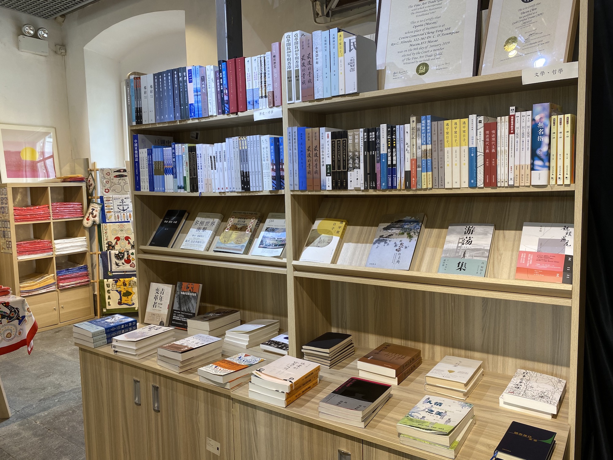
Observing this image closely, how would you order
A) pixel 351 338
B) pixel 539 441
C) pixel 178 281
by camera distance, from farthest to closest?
1. pixel 178 281
2. pixel 351 338
3. pixel 539 441

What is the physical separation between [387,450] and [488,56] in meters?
1.39

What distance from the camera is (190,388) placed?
206 centimetres

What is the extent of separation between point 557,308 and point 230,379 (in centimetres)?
130

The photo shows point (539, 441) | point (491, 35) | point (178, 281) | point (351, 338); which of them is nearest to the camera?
point (539, 441)

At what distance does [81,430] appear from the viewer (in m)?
3.10

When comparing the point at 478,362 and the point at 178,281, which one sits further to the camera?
the point at 178,281

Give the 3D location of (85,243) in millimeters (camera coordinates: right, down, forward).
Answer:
(-2610, 158, 5480)

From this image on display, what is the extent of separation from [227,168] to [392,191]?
0.87 metres

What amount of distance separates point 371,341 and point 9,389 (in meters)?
3.15

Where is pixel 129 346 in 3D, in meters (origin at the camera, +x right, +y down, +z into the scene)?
(-0.87, 0.58, 2.29)

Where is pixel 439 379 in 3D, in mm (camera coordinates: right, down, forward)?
(500, 560, 1738)

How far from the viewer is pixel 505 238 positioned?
174 centimetres

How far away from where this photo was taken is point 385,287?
2160mm

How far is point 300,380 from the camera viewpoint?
5.89 ft

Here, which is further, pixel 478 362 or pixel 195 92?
pixel 195 92

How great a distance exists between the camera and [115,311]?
5238 millimetres

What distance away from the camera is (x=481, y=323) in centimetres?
190

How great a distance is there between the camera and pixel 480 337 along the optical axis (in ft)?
6.27

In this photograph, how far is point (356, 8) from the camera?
244 centimetres

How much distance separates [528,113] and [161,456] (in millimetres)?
2171

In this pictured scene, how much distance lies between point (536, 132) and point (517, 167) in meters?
0.12
